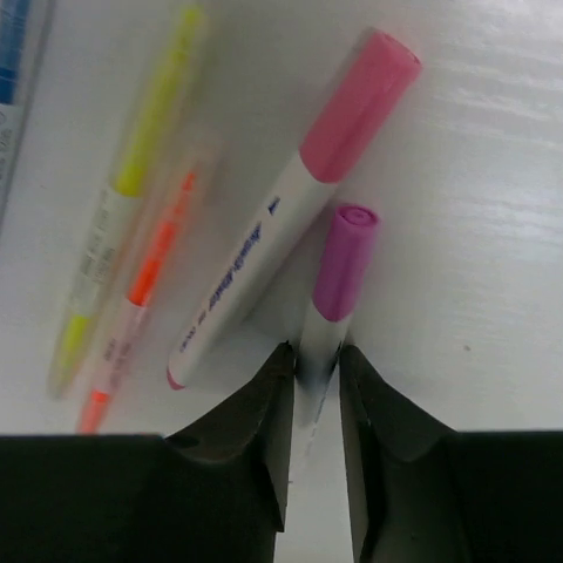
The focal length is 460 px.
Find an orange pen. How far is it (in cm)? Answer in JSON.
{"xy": [130, 317], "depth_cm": 14.2}
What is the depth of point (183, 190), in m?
0.12
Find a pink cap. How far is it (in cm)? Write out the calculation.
Location: (385, 67)
Opposite edges: (314, 176), (401, 45)
Span in the image = sqrt((401 - 314)^2 + (176 - 45)^2) = 157 px
Physical span: about 3.2 cm
Distance from the camera = focal length * physical span / span in the image = 460 * 3.2 / 157 = 9.4 cm
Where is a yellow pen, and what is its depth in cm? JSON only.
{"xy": [177, 70], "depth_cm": 9.8}
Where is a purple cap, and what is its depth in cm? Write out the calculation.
Location: (352, 237)
Opposite edges: (321, 257), (364, 269)
Span in the image = sqrt((364 - 321)^2 + (269 - 257)^2) = 45 px
Physical span: about 1.1 cm
Distance from the camera = focal length * physical span / span in the image = 460 * 1.1 / 45 = 11.2 cm
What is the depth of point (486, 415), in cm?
15.9
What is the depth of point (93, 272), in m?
0.13
